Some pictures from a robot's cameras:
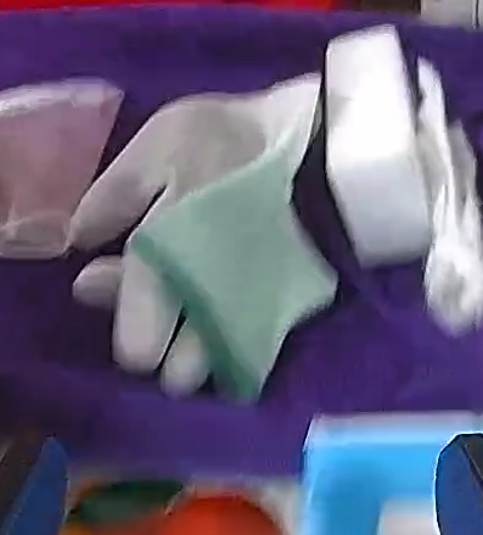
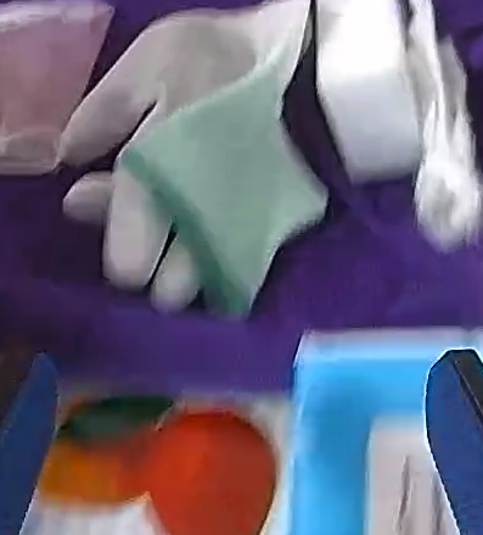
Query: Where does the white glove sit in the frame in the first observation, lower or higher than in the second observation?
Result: lower
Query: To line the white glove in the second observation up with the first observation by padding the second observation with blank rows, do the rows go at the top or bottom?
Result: top
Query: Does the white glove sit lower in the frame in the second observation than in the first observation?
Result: no
